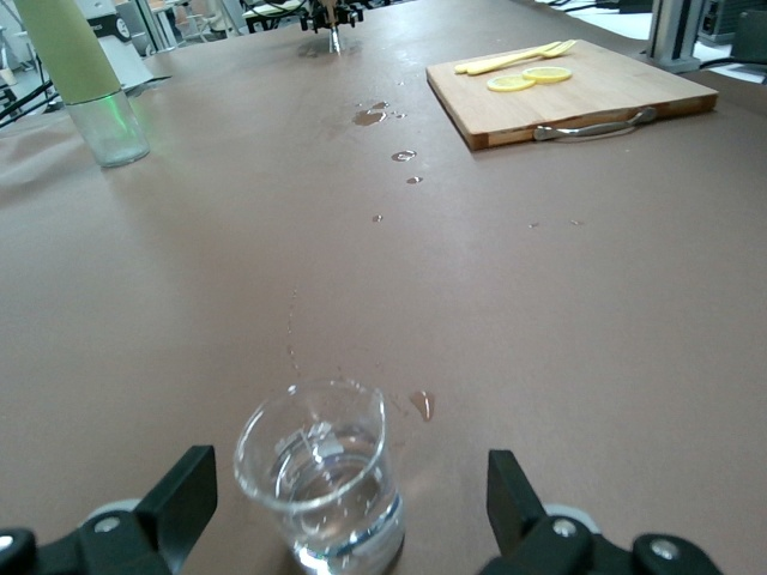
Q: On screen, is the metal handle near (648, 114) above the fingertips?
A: yes
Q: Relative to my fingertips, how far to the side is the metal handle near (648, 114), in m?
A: 0.264 meters right
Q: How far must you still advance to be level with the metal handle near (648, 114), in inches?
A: 11.7 inches
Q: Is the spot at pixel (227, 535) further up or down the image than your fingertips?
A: down
